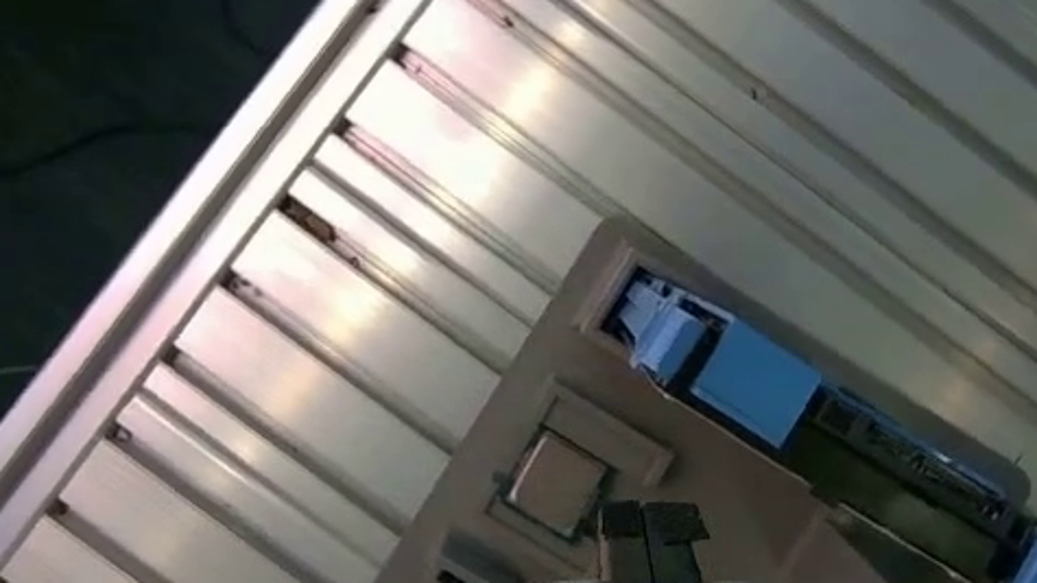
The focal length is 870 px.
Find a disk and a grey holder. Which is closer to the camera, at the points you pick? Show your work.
Disk: at (758, 385), depth ≈ 20.9 cm
Grey holder: at (575, 396), depth ≈ 34.7 cm
Comparison: 20.9 < 34.7
Closer to the camera: disk
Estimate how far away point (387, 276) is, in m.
0.366
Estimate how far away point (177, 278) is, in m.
0.362
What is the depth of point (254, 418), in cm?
36.5
